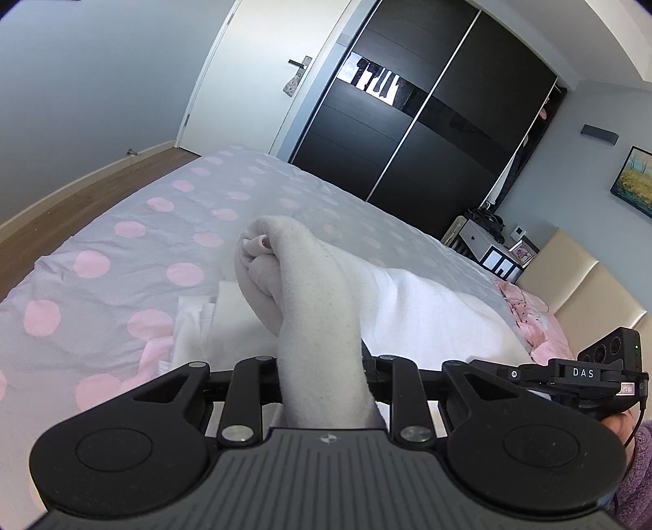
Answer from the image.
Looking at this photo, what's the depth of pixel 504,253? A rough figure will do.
Approx. 1.8 m
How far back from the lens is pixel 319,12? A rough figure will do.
Approx. 1.7 m
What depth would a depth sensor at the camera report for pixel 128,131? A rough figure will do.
Approx. 1.5 m
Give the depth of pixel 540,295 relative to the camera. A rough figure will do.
Approx. 1.6 m
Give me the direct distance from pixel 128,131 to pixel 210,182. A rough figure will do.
Approx. 1.2 m
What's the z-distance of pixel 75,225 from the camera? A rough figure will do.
Approx. 1.1 m
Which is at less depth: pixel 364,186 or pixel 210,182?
Pixel 210,182
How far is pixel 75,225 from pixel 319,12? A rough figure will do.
Approx. 2.2 m
